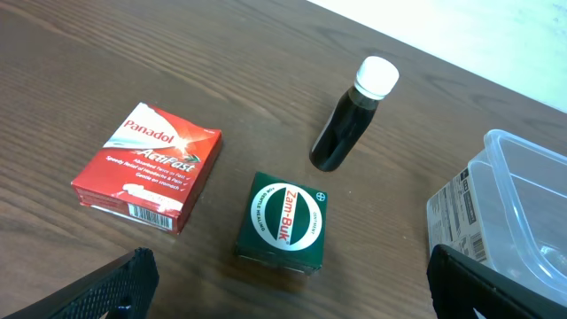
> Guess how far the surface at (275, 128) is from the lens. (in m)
around 0.305 m
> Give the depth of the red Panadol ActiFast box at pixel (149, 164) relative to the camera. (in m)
around 0.204 m
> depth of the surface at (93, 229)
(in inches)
around 7.7 in
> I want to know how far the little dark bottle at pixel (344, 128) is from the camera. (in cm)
around 24.5 cm
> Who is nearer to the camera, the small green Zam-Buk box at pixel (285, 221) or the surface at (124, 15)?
the small green Zam-Buk box at pixel (285, 221)
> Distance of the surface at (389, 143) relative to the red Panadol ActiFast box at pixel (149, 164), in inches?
around 10.4 in
